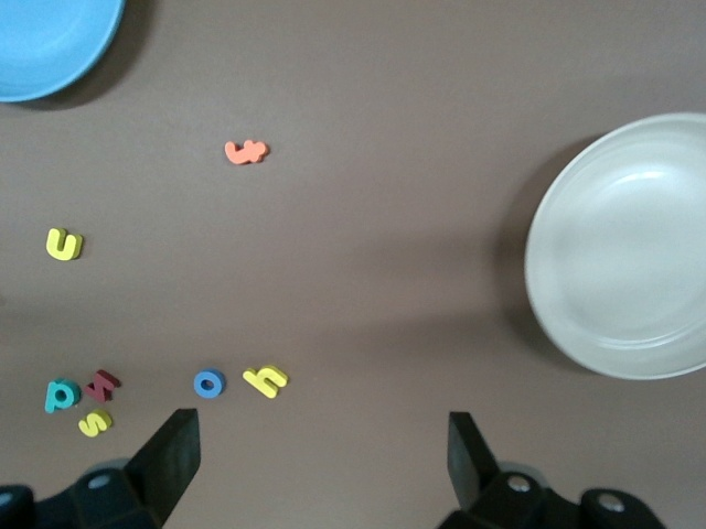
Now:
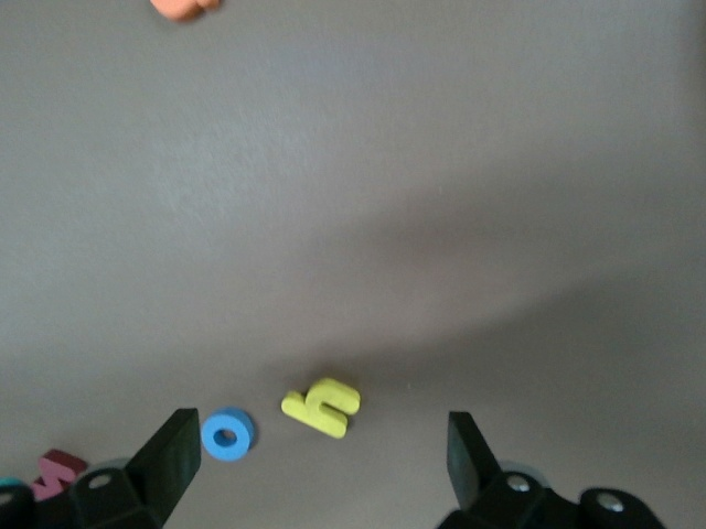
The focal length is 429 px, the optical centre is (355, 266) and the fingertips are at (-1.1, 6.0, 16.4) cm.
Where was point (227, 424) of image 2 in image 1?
[210, 378]
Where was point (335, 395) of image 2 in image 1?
[273, 375]
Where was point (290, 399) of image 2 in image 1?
[248, 372]
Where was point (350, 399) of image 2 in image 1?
[281, 378]
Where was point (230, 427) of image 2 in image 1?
[211, 379]
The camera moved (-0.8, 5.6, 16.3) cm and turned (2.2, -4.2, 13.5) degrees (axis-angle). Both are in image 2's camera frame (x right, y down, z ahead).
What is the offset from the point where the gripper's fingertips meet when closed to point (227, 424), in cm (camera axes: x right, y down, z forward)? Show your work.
In image 1: (210, 378)
Lens distortion: small
Corrected for the turn = (210, 378) rotated by (-2.2, 4.2, -13.5) degrees = (274, 420)
Shift in x = 274 - 227 = 47 px
Pixels from centre = 274 - 355 = -81 px
Depth = (focal length * move right - pixels from centre * move ahead) / shift = (429 * (-0.8) - (-81) * 16.3) / 47 = (-343.2 - (-1320.3)) / 47 = 977.1 / 47 = 20.8 cm
Right of the camera: about -6.3 cm
Down from the camera: about 7.8 cm
Offset = (right, down, depth) - fingertips = (-6.3, 7.8, 20.8) - (-1.1, 6.0, 16.4) = (-5.2, 1.8, 4.4) cm
Would closing now pinch that exact spot? no
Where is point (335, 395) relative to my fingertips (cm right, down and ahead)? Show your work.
In image 1: (273, 375)
Lens distortion: small
Corrected for the turn = (273, 375) rotated by (-2.2, 4.2, -13.5) degrees = (334, 404)
Shift in y = 404 - 395 = 9 px, too small to triangulate
Estimated depth: about 20.1 cm
Right of the camera = (x - centre x) * depth / focal length = (335 - 355) * 20.1 / 429 = -0.9 cm
Down from the camera = (y - centre y) * depth / focal length = (395 - 266) * 20.1 / 429 = 6.0 cm
Offset = (right, down, depth) - fingertips = (-0.9, 6.0, 20.1) - (-1.1, 6.0, 16.4) = (0.2, 0.0, 3.7) cm
Would closing now pinch that exact spot? no
